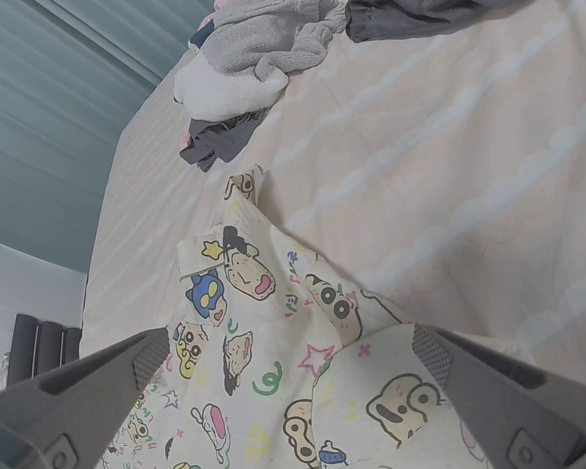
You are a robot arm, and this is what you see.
Say the depth of point (473, 230). No need to be exact. Spell it out.

Fourteen centimetres.

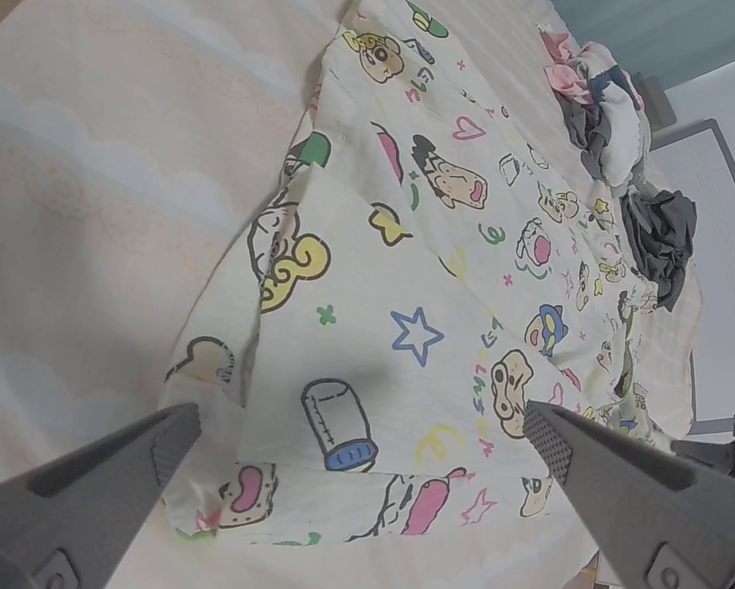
Say the depth of point (382, 178). No need to be exact. Spell it out.

Sixteen centimetres.

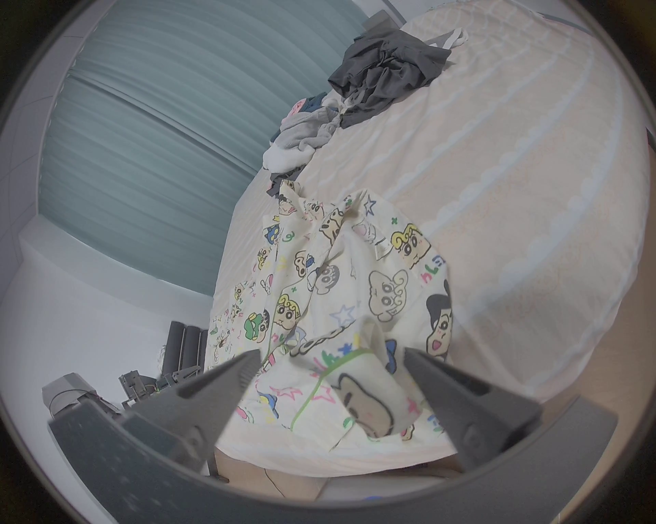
Say the depth of point (392, 146). No need to be exact. Spell it out.

Twenty-three centimetres.

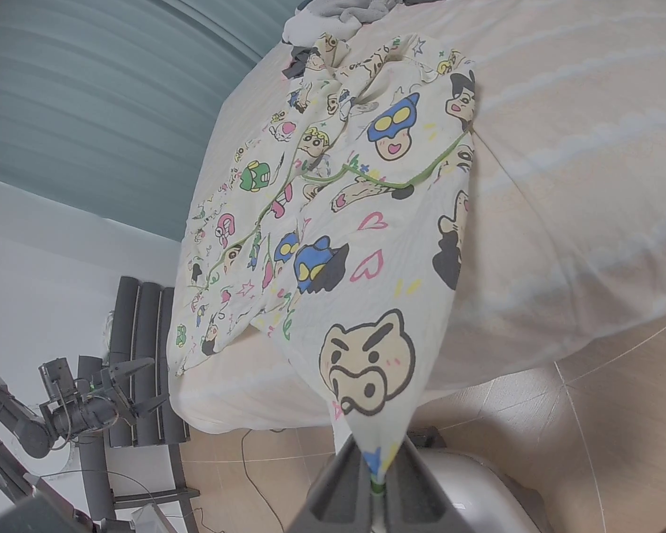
Say the depth of point (244, 254). No need to be exact. Spell it out.

Thirty-one centimetres.

